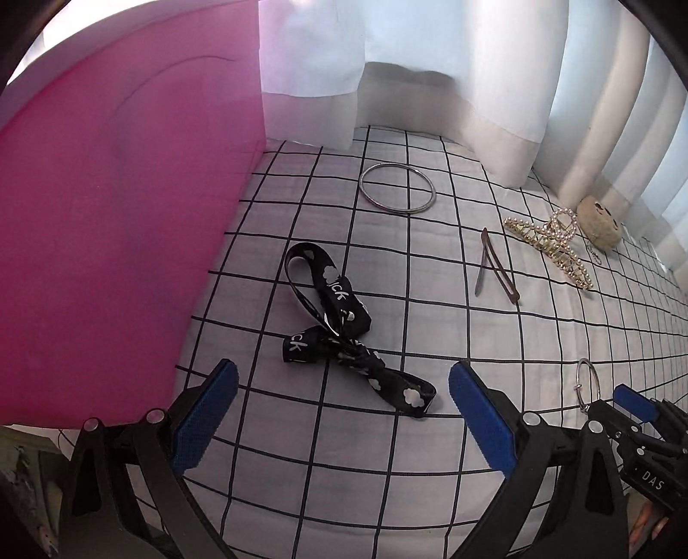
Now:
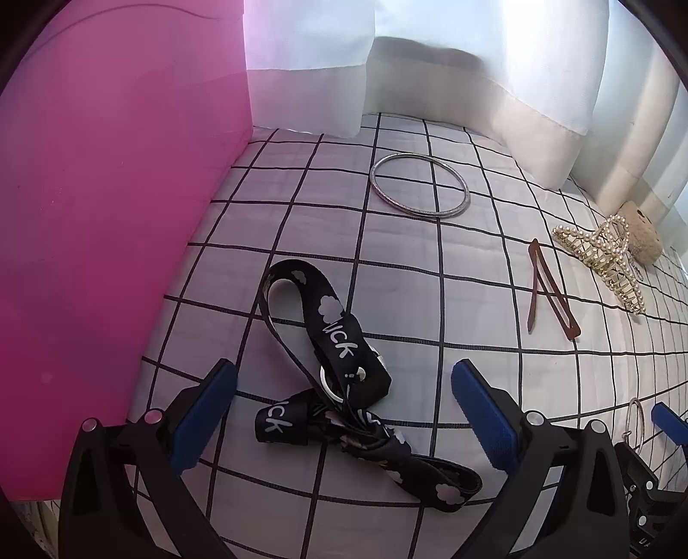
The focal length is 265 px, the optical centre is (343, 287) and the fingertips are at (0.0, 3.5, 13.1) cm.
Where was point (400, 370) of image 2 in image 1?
[377, 314]
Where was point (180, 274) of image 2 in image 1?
[220, 254]
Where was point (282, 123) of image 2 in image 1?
[289, 136]
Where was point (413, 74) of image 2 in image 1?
[397, 93]
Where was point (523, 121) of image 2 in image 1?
[486, 133]
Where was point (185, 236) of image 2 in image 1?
[221, 227]
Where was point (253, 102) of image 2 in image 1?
[266, 118]
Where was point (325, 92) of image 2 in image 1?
[324, 115]
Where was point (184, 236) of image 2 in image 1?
[220, 227]
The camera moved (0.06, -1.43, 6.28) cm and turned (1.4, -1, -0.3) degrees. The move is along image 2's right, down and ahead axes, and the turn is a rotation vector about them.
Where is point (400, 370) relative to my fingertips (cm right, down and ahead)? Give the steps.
In image 1: (377, 314)
Lens distortion: too large to triangulate
Depth by eye ≈ 11.5 cm
Right of the camera ≈ 2.6 cm
Down from the camera ≈ 3.8 cm
Offset = (right, down, depth) - fingertips = (2.6, 3.8, 11.5) - (0.0, 3.5, 13.1) = (2.6, 0.3, -1.6) cm
If I closed now, would that point be between the fingertips? maybe
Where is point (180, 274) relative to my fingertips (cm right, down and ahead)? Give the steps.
In image 1: (220, 254)
Lens distortion: too large to triangulate
Depth by eye ≈ 13.9 cm
Right of the camera ≈ -10.0 cm
Down from the camera ≈ -0.8 cm
Offset = (right, down, depth) - fingertips = (-10.0, -0.8, 13.9) - (0.0, 3.5, 13.1) = (-10.0, -4.3, 0.8) cm
If I closed now, would that point be between the fingertips? no
